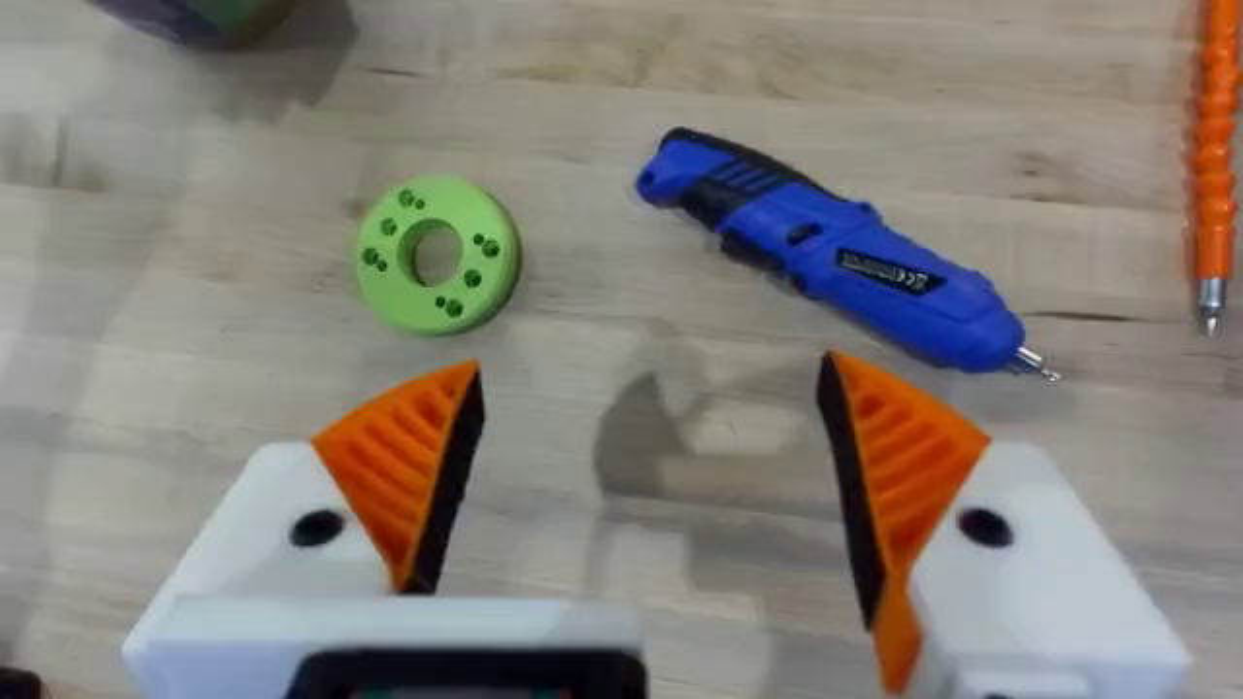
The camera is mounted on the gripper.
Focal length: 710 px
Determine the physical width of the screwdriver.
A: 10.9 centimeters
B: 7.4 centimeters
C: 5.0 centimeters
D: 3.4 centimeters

C

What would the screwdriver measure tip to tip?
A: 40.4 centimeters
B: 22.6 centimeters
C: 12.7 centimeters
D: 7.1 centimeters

B

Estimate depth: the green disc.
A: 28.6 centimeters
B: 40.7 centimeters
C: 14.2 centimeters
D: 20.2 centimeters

B

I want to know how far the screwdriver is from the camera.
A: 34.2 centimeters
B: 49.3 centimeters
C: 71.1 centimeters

A

